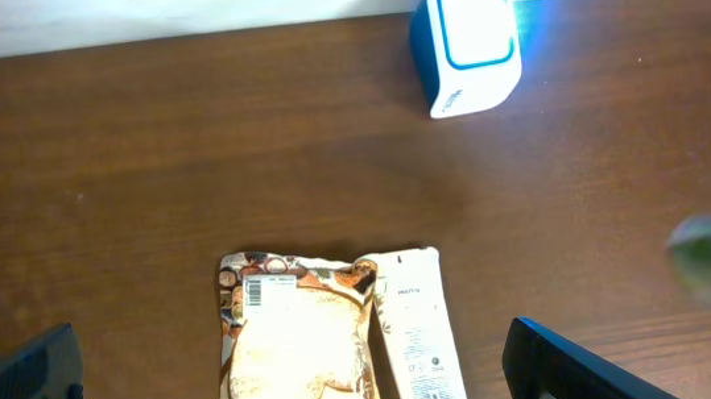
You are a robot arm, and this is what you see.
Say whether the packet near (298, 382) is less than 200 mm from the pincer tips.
no
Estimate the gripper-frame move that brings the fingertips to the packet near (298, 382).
right by 3 mm, down by 240 mm, forward by 191 mm
